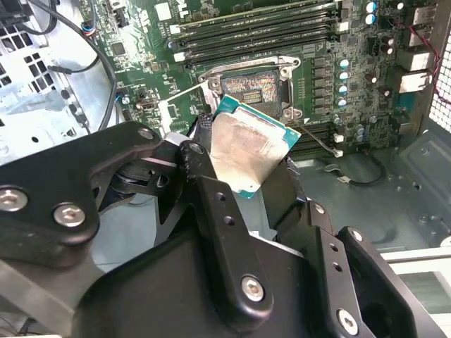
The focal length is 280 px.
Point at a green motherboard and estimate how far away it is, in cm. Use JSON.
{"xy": [312, 63], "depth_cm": 27.3}
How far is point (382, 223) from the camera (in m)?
0.25
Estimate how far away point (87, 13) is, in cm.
25.3
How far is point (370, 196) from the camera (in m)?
0.28
